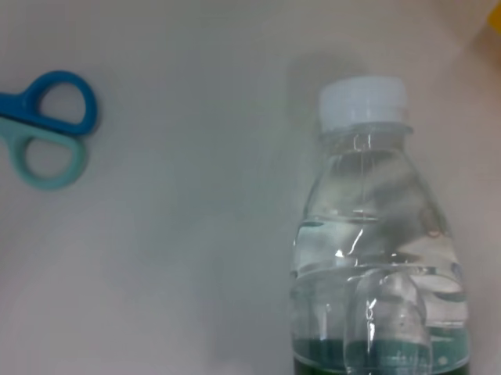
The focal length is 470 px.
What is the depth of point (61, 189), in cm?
21.6
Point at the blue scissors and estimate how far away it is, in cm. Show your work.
Pixel: (23, 124)
Opposite edges: (48, 73), (48, 189)
Size in the image = 189 − 73 = 116 px
Physical size ≈ 5.3 cm
Depth = focal length × physical size ÷ size in the image = 470 × 5.3 ÷ 116 = 21.5 cm
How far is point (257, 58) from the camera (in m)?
0.211
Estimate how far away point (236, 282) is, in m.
0.204
